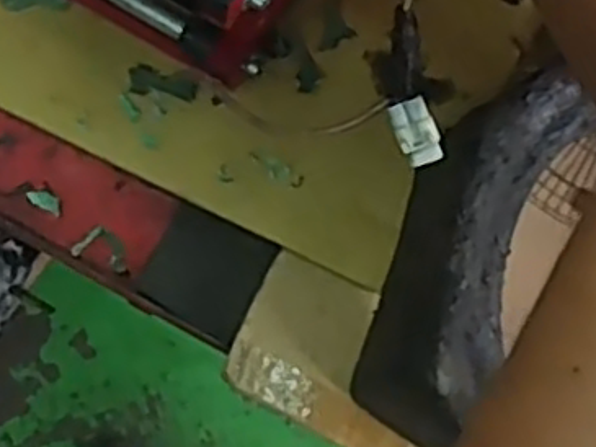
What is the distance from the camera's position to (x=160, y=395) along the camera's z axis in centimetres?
124.9

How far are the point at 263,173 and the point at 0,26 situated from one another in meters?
0.186

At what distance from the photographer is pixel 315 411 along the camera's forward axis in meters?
0.552

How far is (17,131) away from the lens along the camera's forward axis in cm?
58.4

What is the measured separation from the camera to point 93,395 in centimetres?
123.7

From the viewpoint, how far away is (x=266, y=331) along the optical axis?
56.1 centimetres

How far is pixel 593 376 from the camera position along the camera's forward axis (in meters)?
0.239

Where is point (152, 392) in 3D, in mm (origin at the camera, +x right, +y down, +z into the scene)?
(-185, 210, 1246)

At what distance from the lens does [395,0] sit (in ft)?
1.963

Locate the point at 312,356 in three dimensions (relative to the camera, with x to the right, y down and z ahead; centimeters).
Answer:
(0.6, 7.3, 55.9)

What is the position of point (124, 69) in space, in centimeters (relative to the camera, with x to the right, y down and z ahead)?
(-10.5, -9.3, 58.4)

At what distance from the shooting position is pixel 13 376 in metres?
1.230

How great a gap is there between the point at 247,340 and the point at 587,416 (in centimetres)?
34.0

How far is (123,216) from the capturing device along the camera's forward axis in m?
0.577
